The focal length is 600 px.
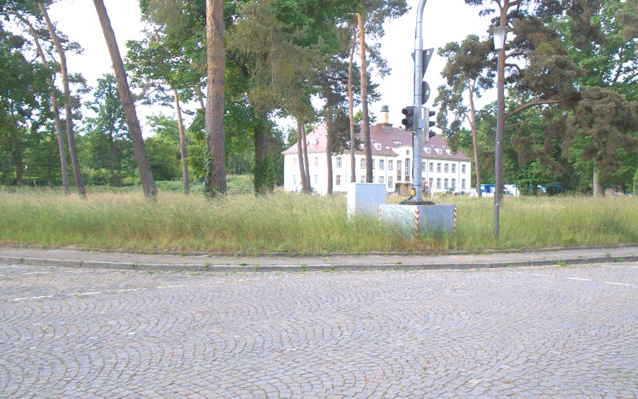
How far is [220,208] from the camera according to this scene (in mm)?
15059

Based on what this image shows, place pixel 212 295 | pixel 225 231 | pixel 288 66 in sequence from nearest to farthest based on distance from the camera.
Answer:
pixel 212 295
pixel 225 231
pixel 288 66

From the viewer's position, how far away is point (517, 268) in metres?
12.7

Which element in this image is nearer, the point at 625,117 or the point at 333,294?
the point at 333,294

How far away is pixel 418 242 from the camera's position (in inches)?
563

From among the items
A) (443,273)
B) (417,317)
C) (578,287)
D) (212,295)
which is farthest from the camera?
(443,273)

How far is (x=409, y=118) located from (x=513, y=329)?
9076 mm

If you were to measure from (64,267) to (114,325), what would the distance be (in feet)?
21.2

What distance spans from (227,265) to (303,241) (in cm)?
235

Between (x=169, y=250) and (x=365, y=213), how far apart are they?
4.83 metres

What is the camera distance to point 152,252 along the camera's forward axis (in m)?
13.7

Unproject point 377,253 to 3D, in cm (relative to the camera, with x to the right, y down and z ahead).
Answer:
(135, 120, 1386)

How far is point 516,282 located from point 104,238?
9428 millimetres

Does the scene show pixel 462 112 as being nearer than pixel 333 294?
No

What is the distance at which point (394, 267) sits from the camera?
1246 cm

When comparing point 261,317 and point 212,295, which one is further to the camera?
point 212,295

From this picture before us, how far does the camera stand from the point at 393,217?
14.8 meters

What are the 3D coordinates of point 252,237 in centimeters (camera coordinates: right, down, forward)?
(-156, 86, 1415)

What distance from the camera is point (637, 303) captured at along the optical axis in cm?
817

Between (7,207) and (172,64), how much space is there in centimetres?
1230

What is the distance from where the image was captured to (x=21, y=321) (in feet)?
22.9

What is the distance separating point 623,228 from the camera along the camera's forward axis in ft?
56.6

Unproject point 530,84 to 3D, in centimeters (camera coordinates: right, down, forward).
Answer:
(1029, -536, 2876)
